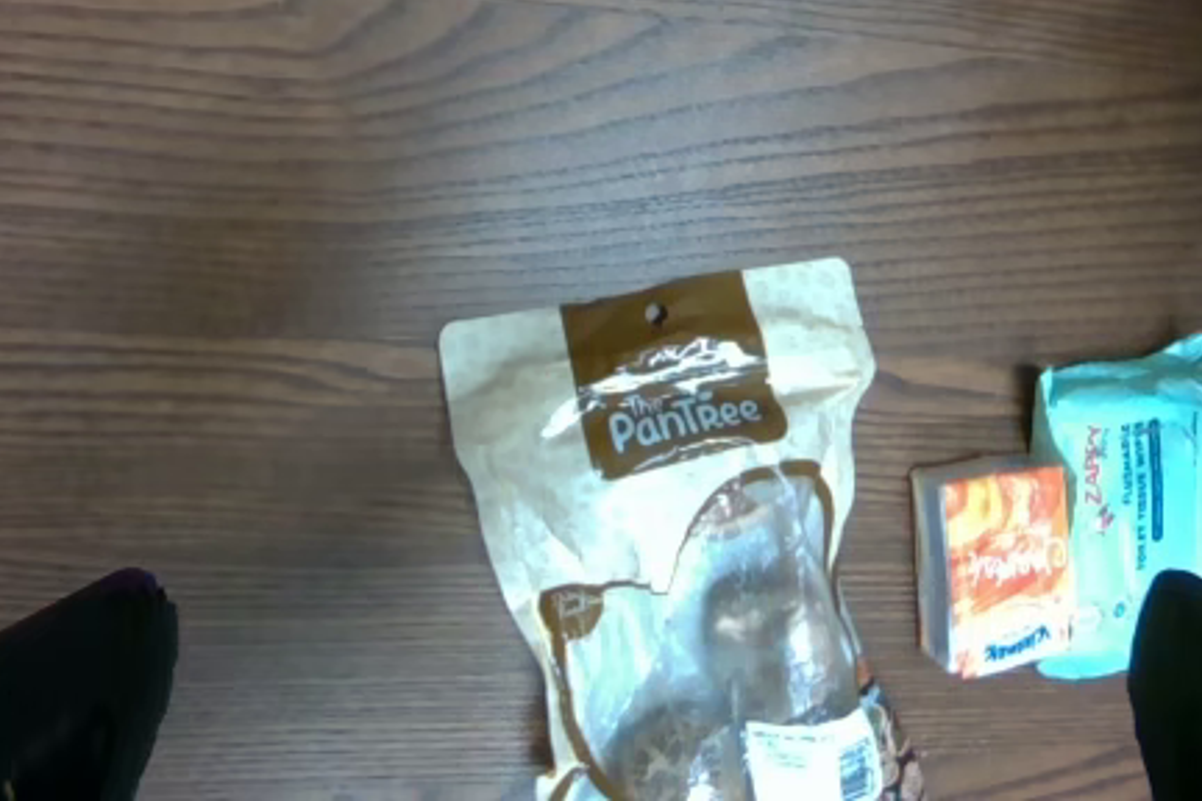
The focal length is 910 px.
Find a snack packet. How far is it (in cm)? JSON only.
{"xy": [655, 401], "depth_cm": 31.0}
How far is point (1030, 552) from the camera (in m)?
0.34
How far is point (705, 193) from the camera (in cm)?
33.3
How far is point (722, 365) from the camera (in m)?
0.32
